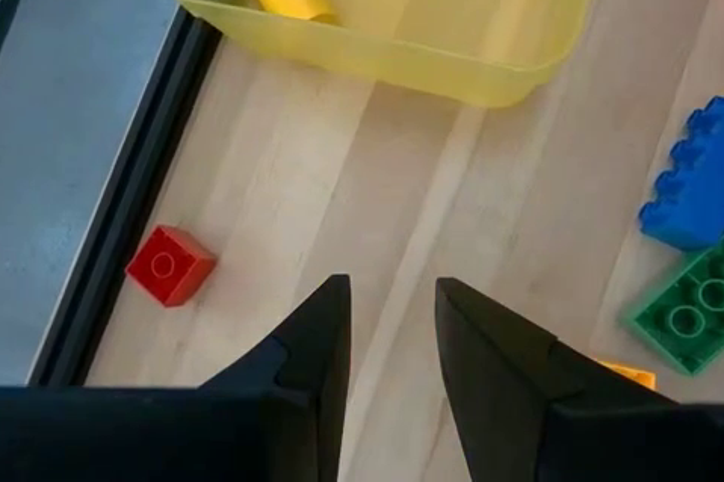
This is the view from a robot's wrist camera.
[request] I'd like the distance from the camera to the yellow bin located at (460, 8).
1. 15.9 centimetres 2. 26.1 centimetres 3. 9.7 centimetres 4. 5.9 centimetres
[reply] 2.
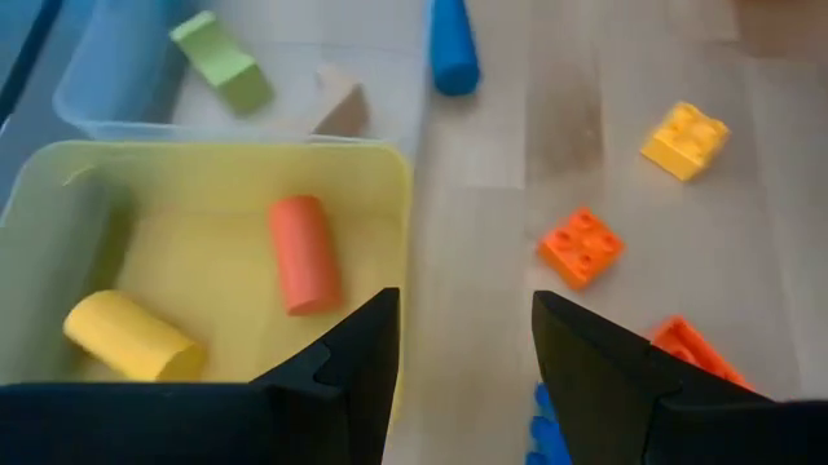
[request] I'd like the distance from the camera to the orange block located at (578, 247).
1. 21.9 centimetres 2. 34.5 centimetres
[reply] 1.
